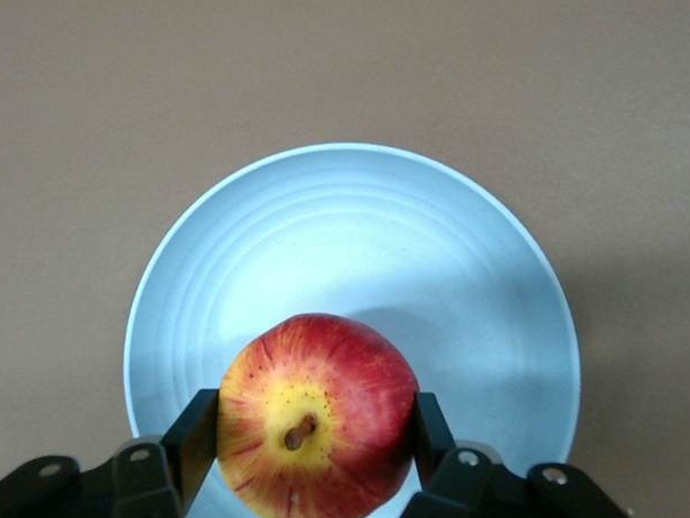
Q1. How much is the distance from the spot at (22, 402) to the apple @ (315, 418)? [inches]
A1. 7.8

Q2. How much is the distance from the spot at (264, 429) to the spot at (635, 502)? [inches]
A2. 7.1

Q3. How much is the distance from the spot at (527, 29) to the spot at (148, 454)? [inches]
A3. 9.3

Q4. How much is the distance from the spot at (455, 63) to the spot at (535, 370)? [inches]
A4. 5.9

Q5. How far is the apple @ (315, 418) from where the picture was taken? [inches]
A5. 5.3

